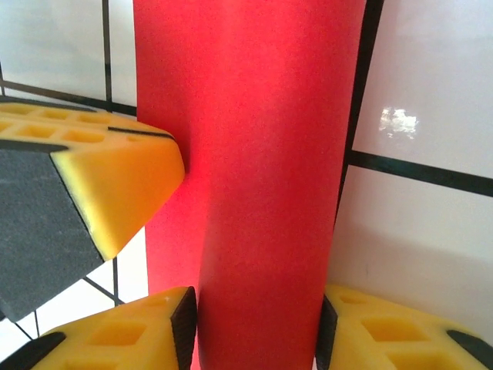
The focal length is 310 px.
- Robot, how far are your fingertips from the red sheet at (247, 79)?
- ~0.064 m
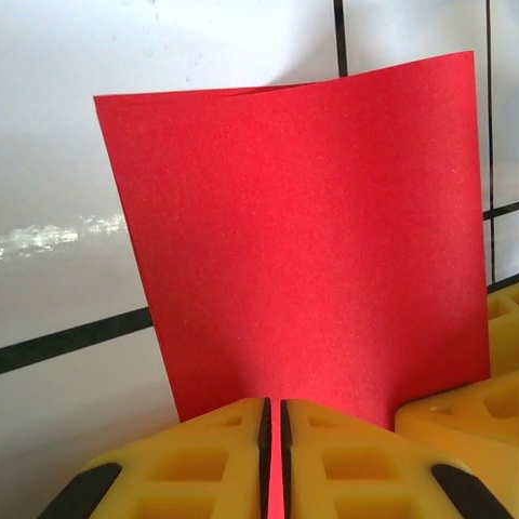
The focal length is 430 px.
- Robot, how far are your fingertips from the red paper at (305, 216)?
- ~0.045 m
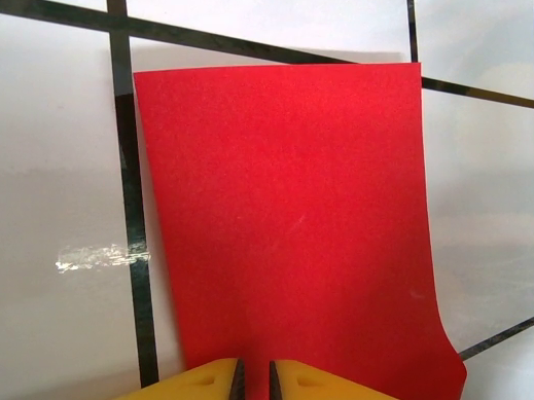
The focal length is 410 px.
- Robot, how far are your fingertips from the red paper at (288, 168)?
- ~0.052 m
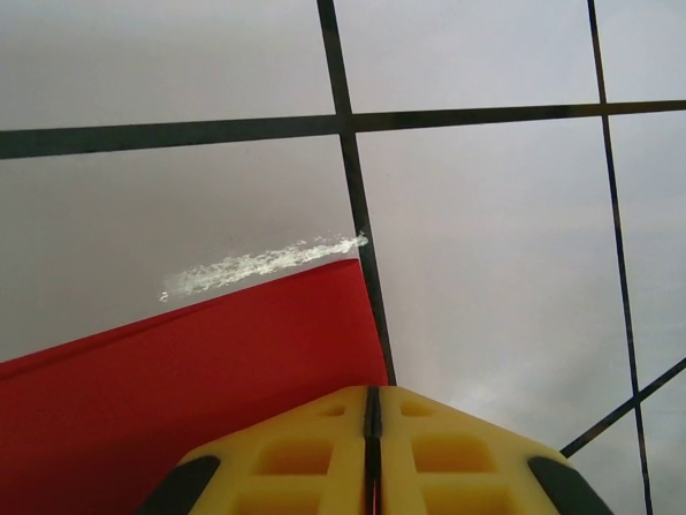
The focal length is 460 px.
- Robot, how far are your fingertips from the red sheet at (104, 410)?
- ~0.049 m
